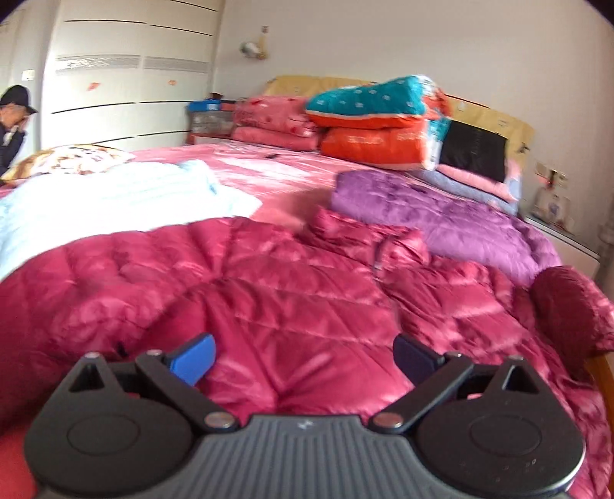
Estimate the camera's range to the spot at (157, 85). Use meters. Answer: About 1.781 m.
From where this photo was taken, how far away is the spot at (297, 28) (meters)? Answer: About 1.644 m.
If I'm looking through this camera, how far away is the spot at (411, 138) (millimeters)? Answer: About 1084 mm.
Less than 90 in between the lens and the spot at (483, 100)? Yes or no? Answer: Yes.
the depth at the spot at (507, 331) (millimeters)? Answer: About 246 mm.
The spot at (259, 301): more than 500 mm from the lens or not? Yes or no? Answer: No.
